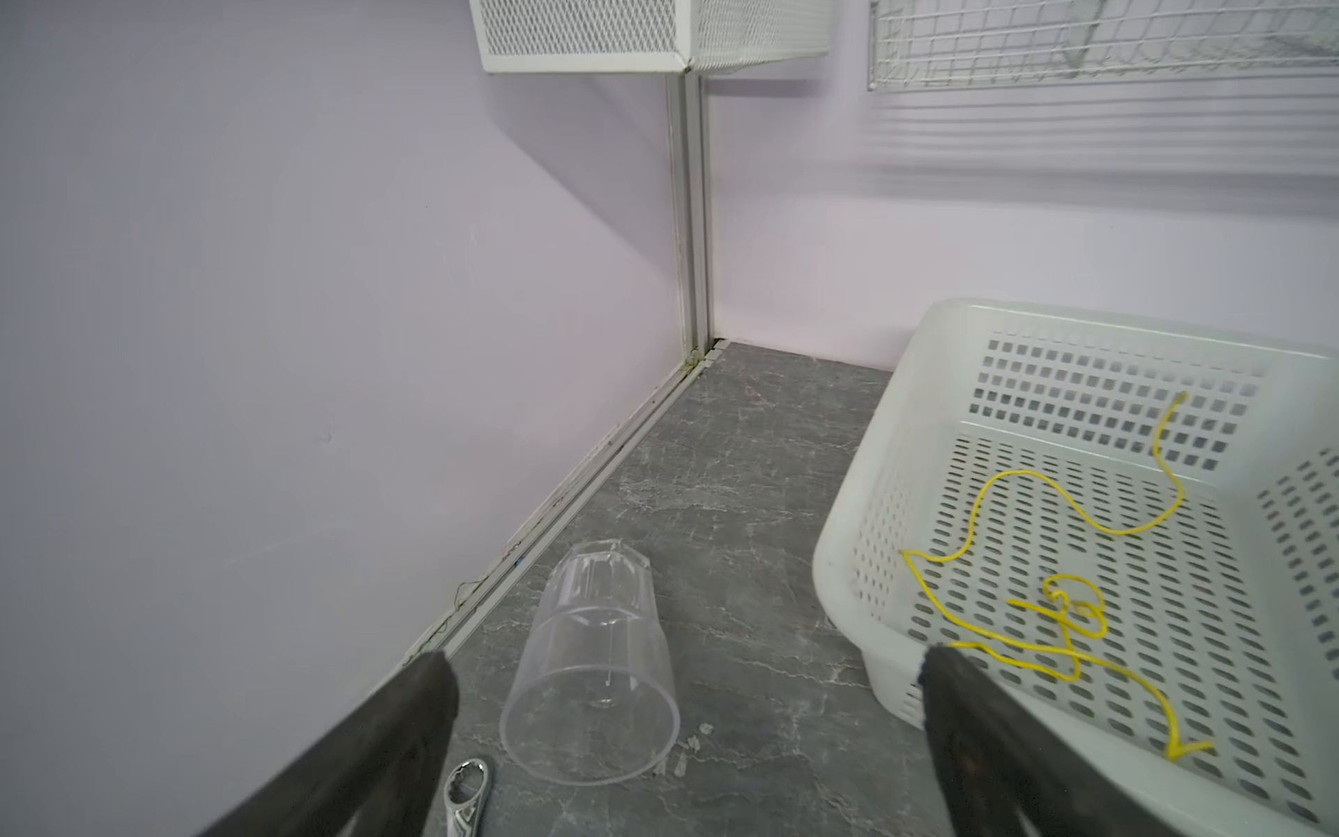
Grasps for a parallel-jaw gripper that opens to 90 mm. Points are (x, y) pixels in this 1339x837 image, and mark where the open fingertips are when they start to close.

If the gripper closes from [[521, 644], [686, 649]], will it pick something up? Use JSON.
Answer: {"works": true}

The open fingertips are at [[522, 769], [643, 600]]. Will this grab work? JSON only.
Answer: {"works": false, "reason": "slips"}

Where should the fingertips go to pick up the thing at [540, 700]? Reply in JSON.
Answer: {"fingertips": [[519, 651], [682, 630]]}

